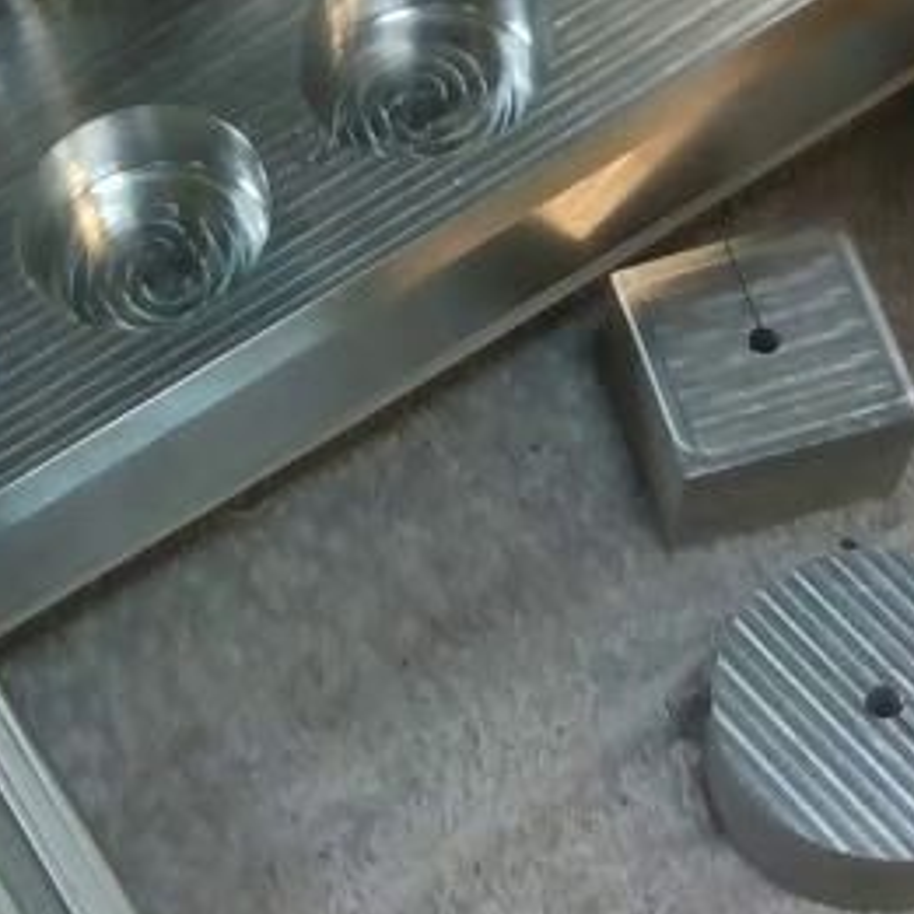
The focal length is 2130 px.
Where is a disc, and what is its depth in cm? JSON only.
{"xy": [880, 730], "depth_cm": 31.6}
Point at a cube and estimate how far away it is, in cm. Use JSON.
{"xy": [765, 383], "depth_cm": 33.9}
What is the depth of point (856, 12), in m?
0.338
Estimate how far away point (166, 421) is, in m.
0.326
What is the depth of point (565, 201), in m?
0.336
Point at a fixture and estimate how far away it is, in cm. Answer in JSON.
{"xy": [215, 464], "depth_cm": 34.1}
